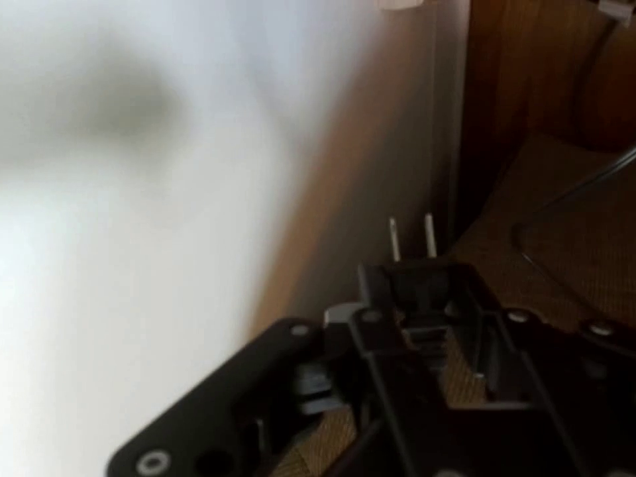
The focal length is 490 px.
| proximity winner the spot at pixel (289,171) vs the spot at pixel (72,285) | the spot at pixel (72,285) |
| the spot at pixel (30,110) depth (from camera) | 7.5 in |
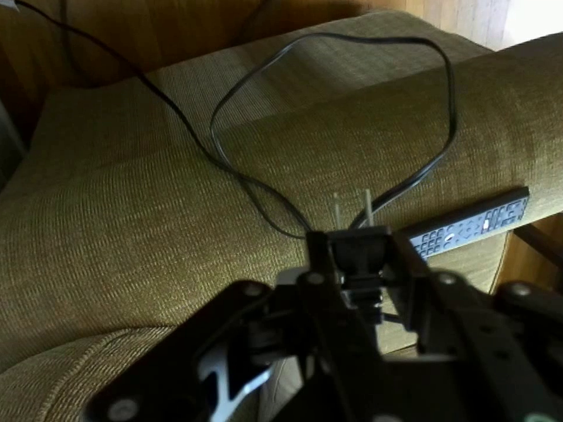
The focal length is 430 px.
| proximity winner the spot at pixel (213,66) vs the spot at pixel (528,180) | the spot at pixel (528,180) |
| the spot at pixel (436,121) depth (from camera) | 19.0 in |
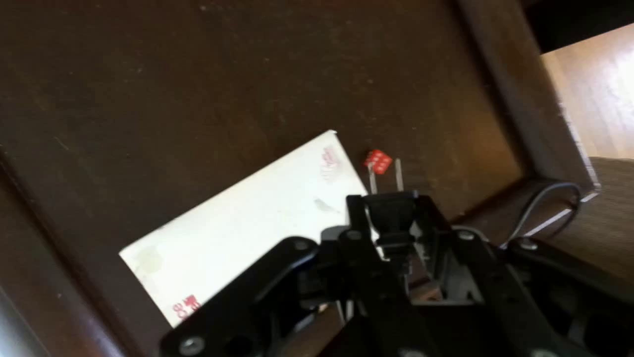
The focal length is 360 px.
| the white envelope at (257,213) depth (from camera) | 11.4 in |
